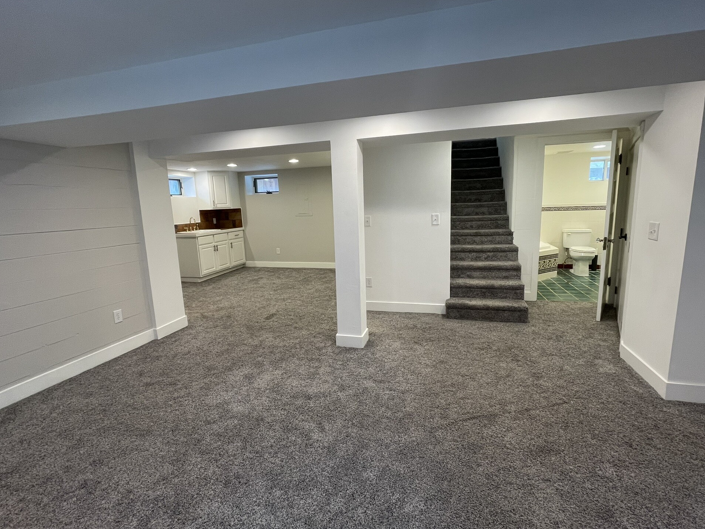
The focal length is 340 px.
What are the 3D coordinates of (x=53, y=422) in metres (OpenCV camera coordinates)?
(-1.91, 1.01, 2.22)

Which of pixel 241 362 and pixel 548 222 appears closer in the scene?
pixel 241 362

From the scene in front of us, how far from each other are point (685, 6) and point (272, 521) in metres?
2.35

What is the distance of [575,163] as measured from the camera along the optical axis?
6.38m

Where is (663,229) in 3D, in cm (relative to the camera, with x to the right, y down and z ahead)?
(211, -24, 232)

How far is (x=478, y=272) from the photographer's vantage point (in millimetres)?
4243

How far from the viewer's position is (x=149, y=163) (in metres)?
3.43

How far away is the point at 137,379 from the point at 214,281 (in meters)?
3.54

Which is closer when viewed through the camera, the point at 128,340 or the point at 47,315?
the point at 47,315

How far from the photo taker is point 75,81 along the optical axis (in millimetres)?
1778

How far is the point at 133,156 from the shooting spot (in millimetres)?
3269

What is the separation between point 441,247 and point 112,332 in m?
3.41

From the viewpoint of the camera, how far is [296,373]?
2760 millimetres

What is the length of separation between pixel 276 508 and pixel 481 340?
2364 mm

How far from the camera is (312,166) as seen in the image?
21.4 ft

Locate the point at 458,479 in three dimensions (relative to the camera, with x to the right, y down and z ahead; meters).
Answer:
(0.51, 1.03, 1.65)

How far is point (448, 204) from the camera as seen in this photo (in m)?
3.87

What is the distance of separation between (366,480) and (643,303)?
2.40m

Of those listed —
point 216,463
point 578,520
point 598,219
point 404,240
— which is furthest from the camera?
point 598,219

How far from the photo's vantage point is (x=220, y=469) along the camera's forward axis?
1772 mm

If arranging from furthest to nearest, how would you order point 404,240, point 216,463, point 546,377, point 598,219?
point 598,219 > point 404,240 > point 546,377 > point 216,463

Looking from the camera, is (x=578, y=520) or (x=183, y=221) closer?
(x=578, y=520)

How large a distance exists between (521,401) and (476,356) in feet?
2.27
